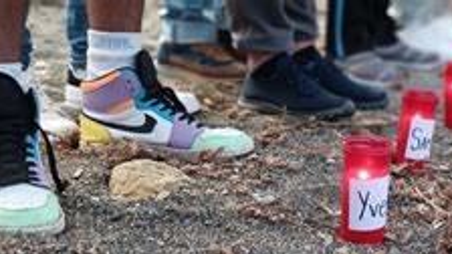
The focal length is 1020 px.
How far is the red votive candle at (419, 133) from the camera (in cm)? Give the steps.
Edges: (423, 90), (412, 167)
Real span ≈ 20.6 cm
Apparent span = √((423 - 412)² + (167 - 90)²) = 78 px
Depth = focal length × real span / apparent span = 1020 × 20.6 / 78 = 269.4 cm
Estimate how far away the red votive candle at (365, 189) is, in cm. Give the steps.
Edges: (368, 136), (363, 243)
Real span ≈ 21.9 cm
Apparent span = √((368 - 363)² + (243 - 136)²) = 107 px
Depth = focal length × real span / apparent span = 1020 × 21.9 / 107 = 208.8 cm
